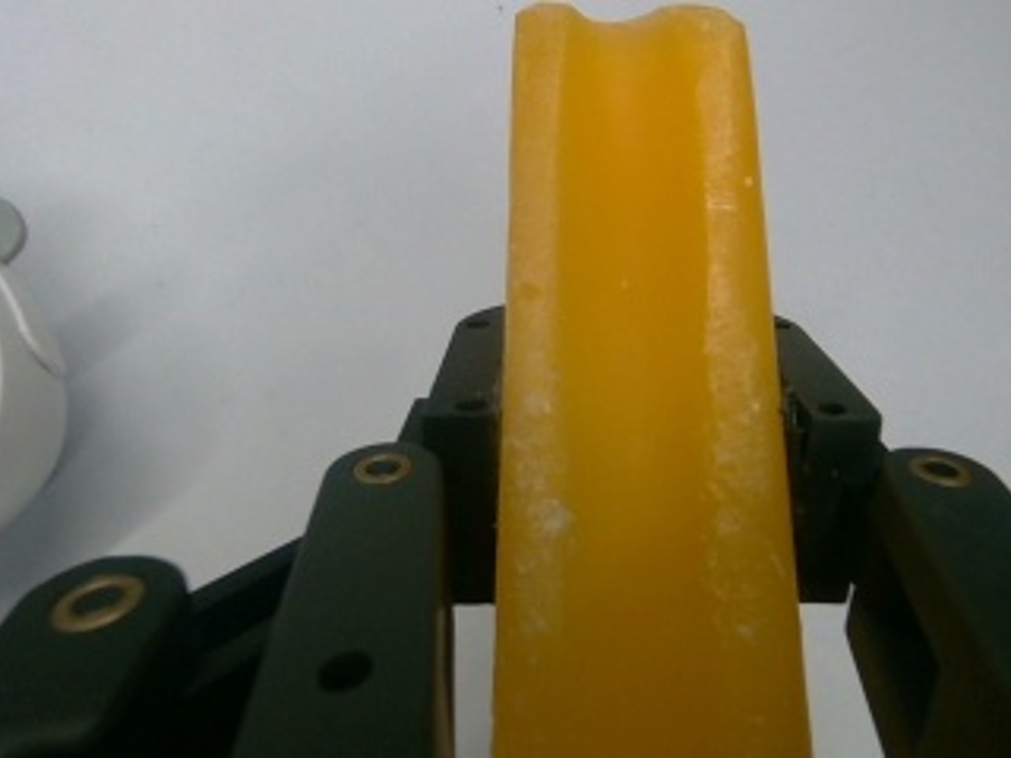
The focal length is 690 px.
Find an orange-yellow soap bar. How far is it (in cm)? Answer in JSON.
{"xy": [649, 630], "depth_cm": 7.0}
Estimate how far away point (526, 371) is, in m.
0.080
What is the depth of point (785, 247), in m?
0.247
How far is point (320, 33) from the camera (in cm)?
26.1
